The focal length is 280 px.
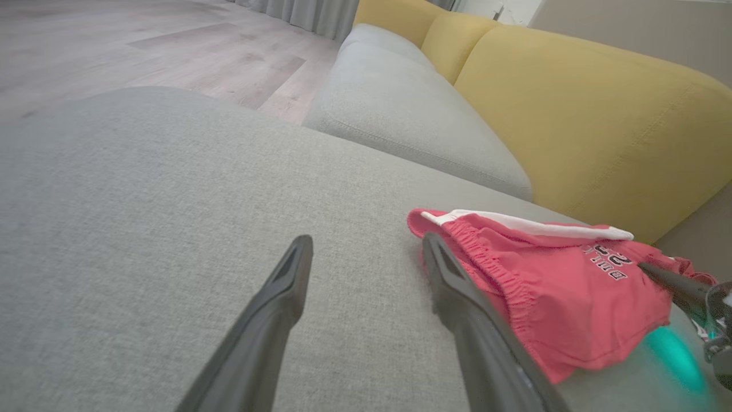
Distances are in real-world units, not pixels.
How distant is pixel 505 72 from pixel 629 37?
0.419 m

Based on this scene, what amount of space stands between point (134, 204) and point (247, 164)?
3.93 inches

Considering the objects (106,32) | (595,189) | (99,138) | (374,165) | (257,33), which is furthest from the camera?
(257,33)

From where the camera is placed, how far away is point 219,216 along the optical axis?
8.25 inches

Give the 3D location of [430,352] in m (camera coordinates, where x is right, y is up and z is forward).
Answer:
(0.042, -0.088, 0.183)

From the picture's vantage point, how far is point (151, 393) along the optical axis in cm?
12.5

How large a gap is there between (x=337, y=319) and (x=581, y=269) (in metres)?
0.216

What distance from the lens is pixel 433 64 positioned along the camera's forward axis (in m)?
1.861

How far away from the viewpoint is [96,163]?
8.39 inches

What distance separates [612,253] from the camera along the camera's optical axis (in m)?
0.264

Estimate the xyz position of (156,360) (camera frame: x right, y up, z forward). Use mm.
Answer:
(-103, -70, 134)

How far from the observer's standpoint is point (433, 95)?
85.6 cm

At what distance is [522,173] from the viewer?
67.8 cm

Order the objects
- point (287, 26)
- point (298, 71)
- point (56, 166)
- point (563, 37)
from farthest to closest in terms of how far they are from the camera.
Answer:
point (287, 26), point (298, 71), point (563, 37), point (56, 166)

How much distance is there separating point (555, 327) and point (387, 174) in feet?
0.756

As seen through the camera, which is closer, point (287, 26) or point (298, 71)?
point (298, 71)

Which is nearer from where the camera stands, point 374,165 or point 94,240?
point 94,240

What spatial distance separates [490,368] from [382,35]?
2.204 meters

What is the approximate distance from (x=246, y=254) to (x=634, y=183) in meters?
0.745

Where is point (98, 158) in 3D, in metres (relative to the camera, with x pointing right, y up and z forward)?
(-0.218, 0.049, 0.218)

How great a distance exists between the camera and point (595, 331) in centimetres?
21.3

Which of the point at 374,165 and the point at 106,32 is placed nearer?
the point at 374,165

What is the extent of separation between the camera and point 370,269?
21.7cm
